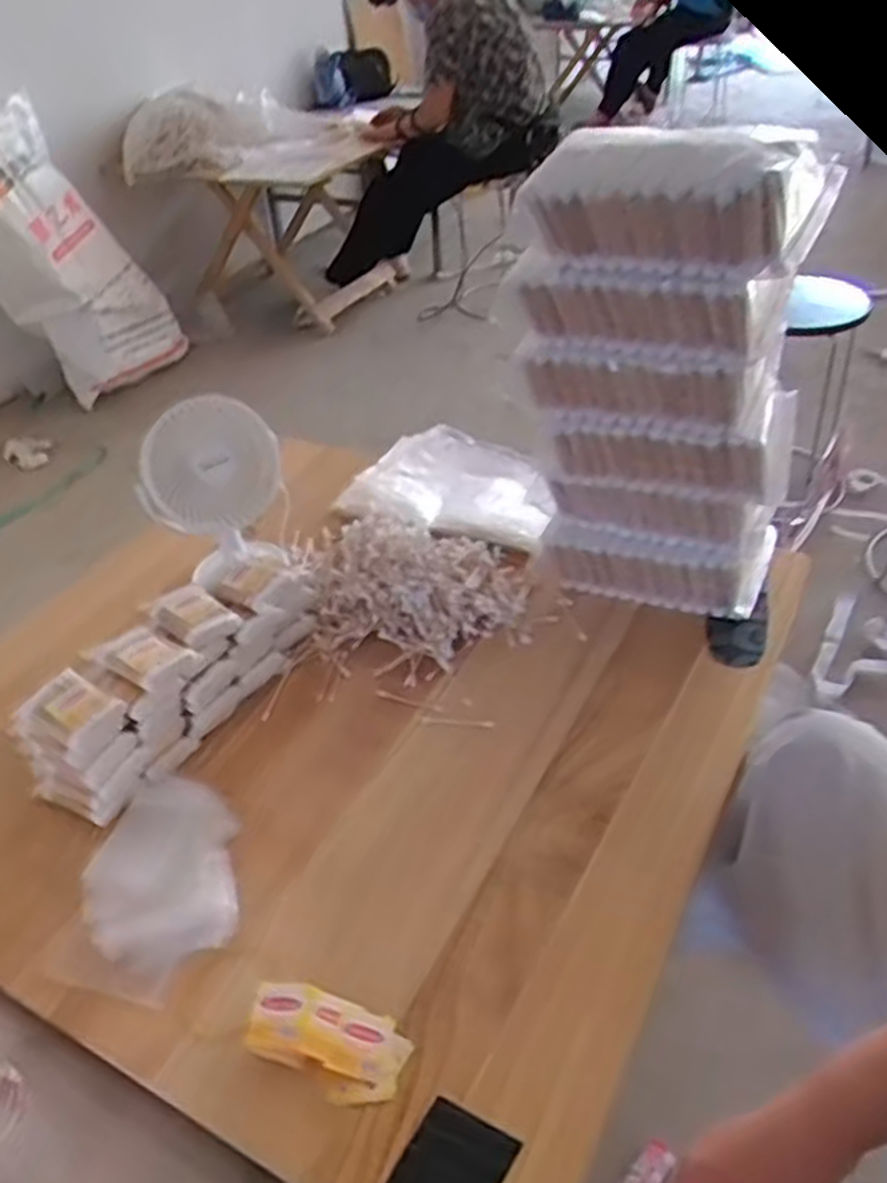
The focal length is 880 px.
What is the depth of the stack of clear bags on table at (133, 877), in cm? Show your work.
Endpoints: (204, 785), (120, 998)
Actual size ≈ 19.0 cm
Size in the image = √((204 - 120)² + (998 - 785)²) = 229 px
Distance = focal length × actual size / size in the image = 880 × 19.0 / 229 = 73.0 cm
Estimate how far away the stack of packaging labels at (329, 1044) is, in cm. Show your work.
Endpoints: (249, 1010), (401, 1074)
Actual size ≈ 11.5 cm
Size in the image = √((401 - 249)² + (1074 - 1010)²) = 165 px
Distance = focal length × actual size / size in the image = 880 × 11.5 / 165 = 61.3 cm
